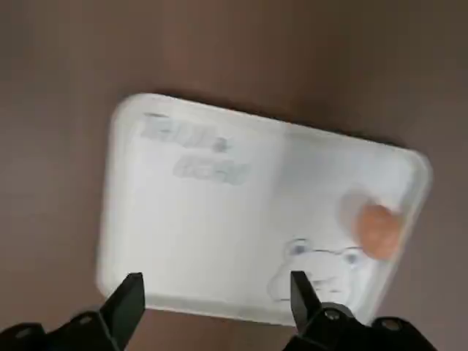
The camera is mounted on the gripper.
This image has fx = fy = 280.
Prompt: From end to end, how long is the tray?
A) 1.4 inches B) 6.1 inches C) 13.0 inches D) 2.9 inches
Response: C)

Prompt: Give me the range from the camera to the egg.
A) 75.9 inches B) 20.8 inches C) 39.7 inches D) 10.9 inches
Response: D)

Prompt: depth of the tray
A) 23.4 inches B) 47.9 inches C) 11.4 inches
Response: C)

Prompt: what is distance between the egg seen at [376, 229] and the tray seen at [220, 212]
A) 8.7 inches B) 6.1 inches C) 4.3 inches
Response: B)

